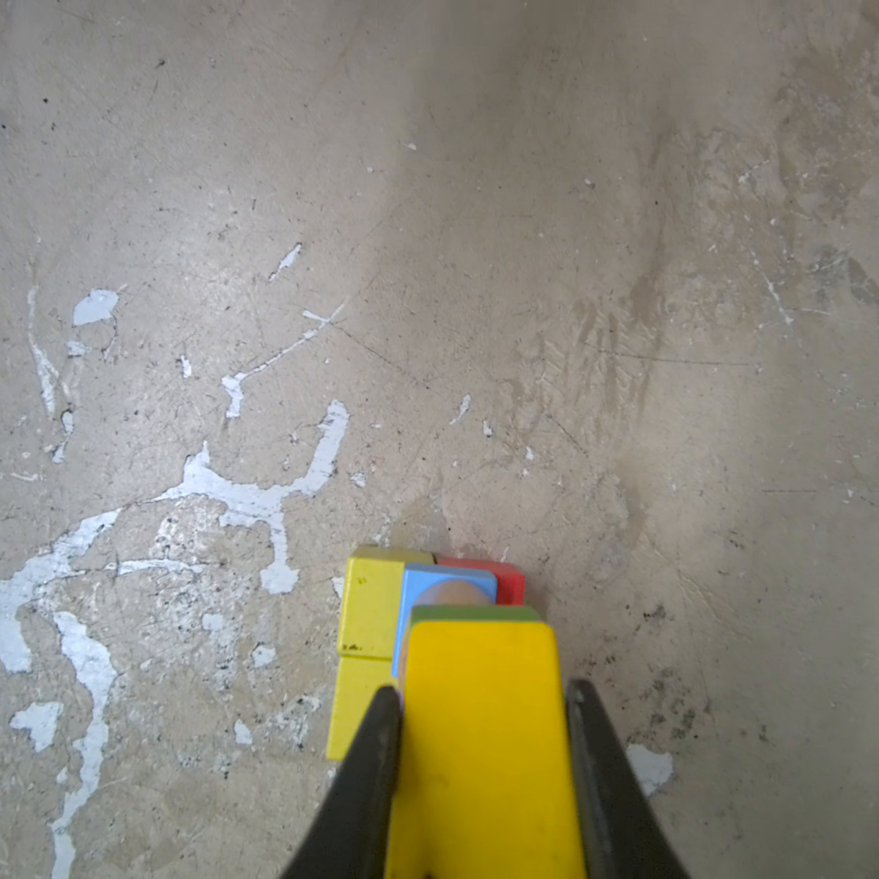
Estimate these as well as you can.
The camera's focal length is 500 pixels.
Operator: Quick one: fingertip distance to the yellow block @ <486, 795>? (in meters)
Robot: 0.013 m
